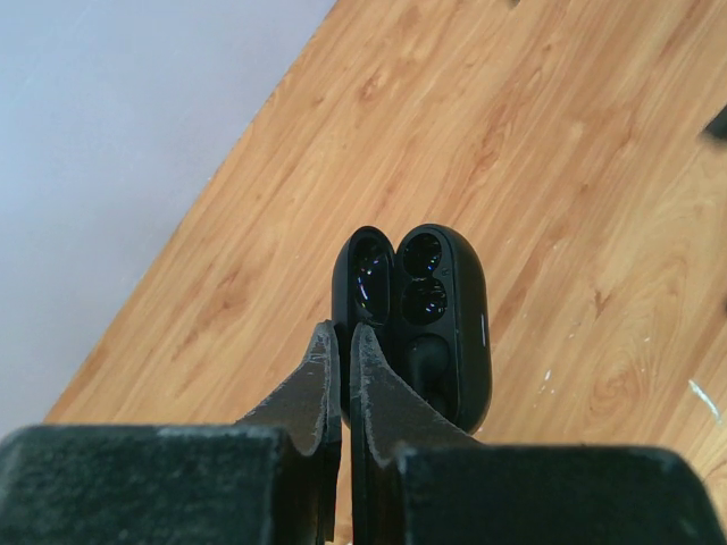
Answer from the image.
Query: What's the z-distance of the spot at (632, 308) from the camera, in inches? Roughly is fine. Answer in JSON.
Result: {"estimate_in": 16}
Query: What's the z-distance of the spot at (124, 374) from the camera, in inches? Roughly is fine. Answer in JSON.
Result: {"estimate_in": 23}
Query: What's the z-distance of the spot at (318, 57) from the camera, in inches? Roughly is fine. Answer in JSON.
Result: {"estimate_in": 27}
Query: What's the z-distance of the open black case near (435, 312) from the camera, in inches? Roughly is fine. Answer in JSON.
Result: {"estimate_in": 6}
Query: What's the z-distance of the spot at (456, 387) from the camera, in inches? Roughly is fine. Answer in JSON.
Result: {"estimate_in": 5}
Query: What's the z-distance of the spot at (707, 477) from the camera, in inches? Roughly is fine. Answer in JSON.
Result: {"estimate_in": 13}
